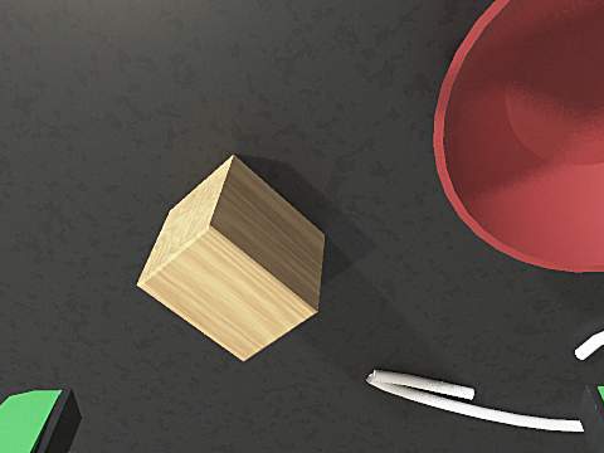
Is the bowl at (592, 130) on the gripper's line, within 40 mm?
(A) Yes (B) No

B

Say whether the arm needs to shift left or right to align with the block.
(A) left (B) right

A

Is the pointing axis of your fingers within 50 mm of the surface at (32, 16)?
(A) No (B) Yes

A

i need the depth for the bowl
(A) 338 mm (B) 505 mm (C) 227 mm

C

find the forward offset of the block from the fingertips along the tool axis
(A) 203 mm (B) 55 mm (C) 29 mm (D) 106 mm

D

